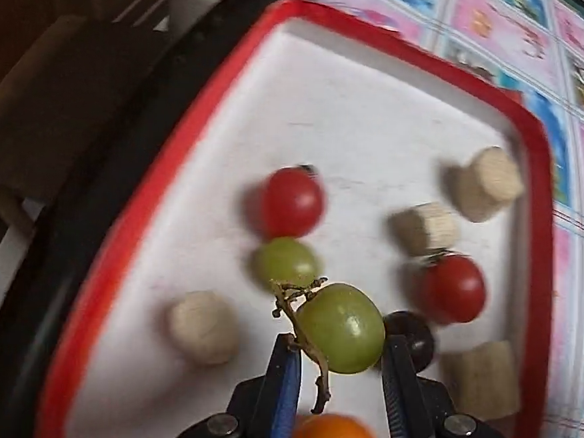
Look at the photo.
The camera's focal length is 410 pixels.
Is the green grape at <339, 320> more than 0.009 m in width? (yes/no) yes
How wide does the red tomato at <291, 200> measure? 0.028 m
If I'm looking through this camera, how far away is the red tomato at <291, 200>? 0.174 m
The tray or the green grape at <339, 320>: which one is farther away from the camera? the tray
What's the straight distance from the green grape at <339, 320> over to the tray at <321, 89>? 0.170 m
